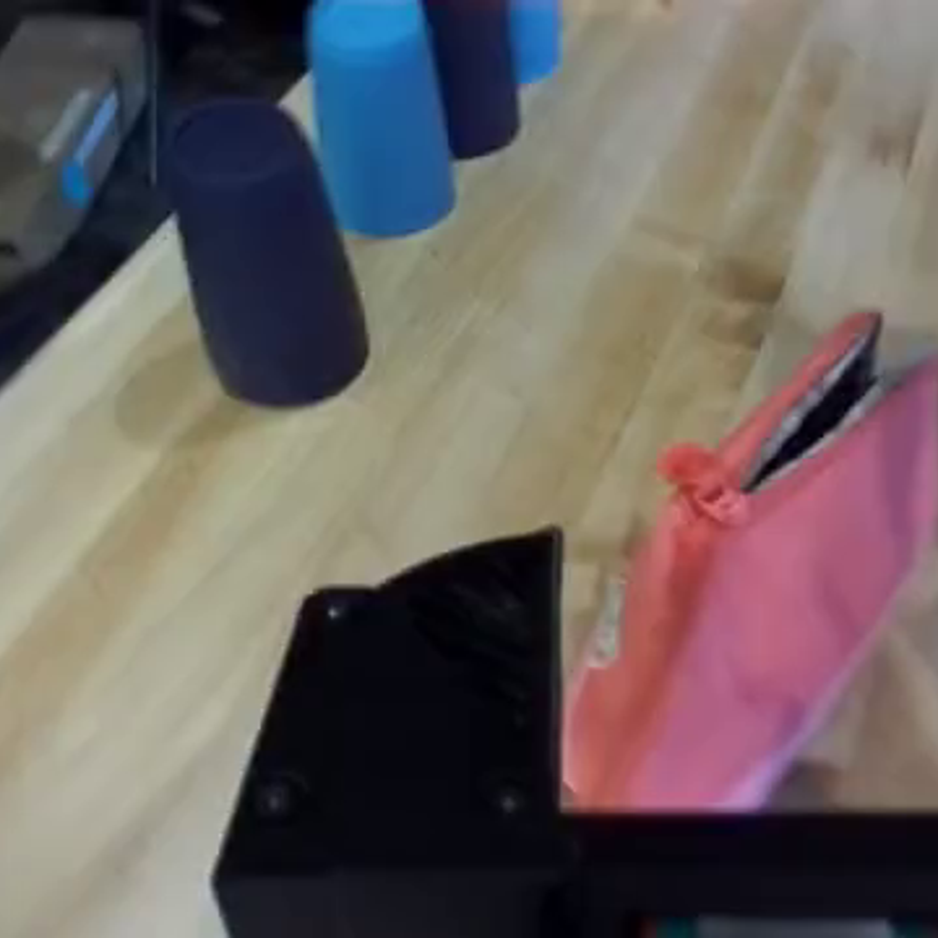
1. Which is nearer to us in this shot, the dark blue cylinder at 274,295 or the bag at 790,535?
The bag.
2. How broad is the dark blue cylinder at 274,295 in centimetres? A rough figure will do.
Around 6cm.
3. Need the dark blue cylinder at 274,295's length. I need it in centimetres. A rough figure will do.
Around 13cm.
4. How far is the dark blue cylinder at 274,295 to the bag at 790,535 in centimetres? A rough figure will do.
Around 23cm.
